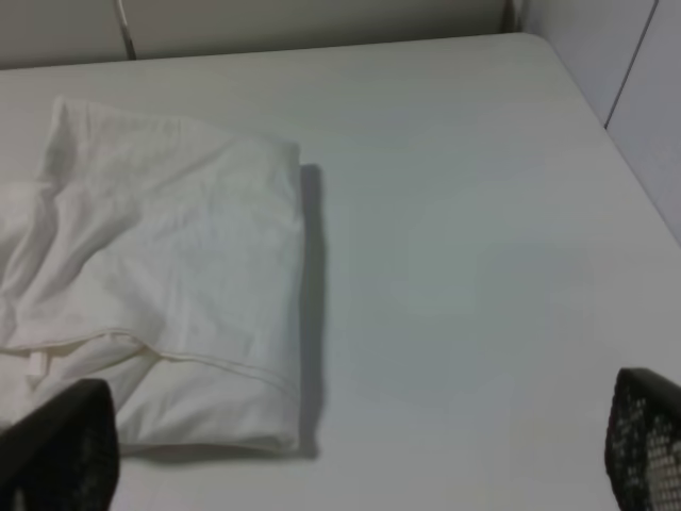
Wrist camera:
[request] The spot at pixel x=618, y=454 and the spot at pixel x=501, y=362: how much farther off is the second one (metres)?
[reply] approximately 0.293 m
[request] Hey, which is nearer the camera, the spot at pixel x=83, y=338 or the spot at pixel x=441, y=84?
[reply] the spot at pixel x=83, y=338
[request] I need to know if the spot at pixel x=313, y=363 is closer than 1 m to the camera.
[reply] yes
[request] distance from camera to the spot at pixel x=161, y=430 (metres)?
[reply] approximately 0.346 m
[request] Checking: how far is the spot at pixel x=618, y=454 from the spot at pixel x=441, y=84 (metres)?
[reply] approximately 0.550 m
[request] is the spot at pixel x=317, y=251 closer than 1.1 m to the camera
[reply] yes
